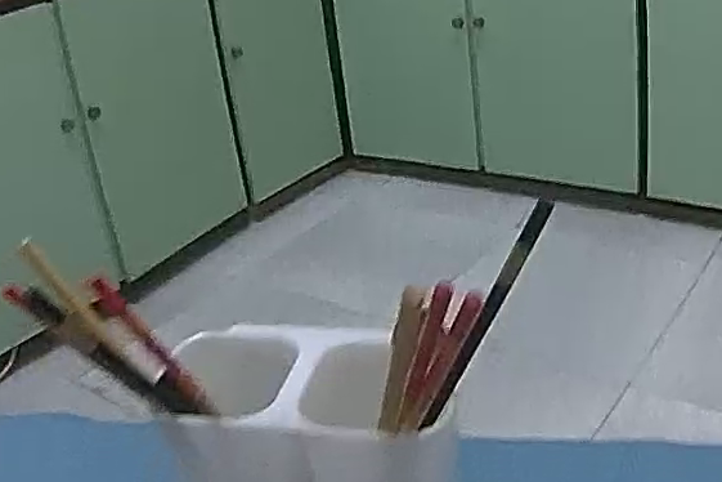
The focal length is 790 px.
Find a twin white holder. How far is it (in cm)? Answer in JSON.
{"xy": [294, 467], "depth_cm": 37.3}
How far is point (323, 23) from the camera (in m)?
2.185
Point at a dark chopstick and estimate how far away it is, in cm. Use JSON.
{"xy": [529, 235], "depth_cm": 31.1}
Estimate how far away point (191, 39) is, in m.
1.802
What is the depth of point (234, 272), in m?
1.891
